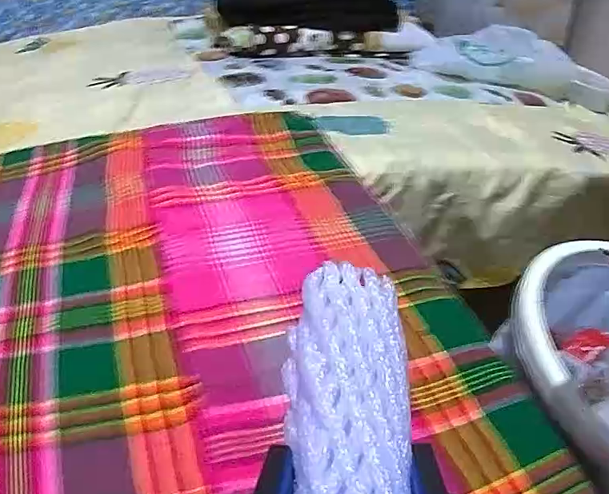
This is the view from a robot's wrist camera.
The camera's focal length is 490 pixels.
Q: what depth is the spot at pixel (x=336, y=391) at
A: roughly 10.6cm
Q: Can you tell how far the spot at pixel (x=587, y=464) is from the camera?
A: roughly 20.0cm
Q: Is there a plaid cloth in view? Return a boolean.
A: true
